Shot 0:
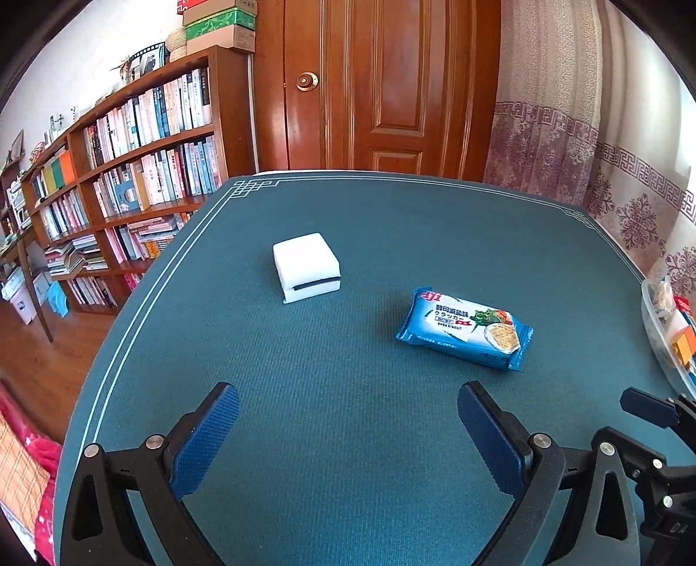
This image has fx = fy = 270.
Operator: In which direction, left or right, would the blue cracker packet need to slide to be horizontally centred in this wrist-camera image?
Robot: left
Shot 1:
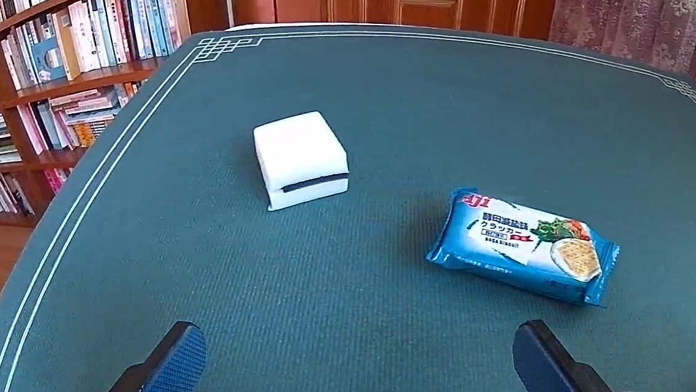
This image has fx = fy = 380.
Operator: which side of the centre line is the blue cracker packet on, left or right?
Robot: right
